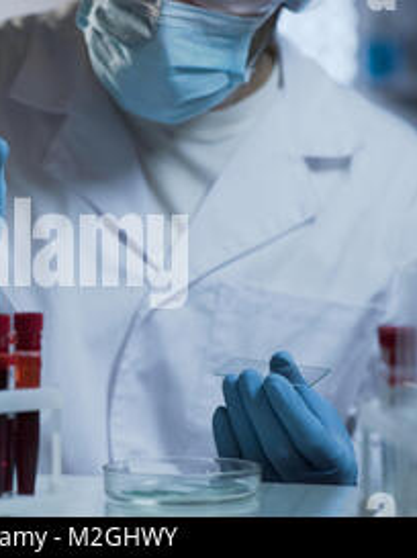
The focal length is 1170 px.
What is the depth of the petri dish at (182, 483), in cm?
97.1
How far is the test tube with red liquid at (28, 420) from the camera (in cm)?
94.4
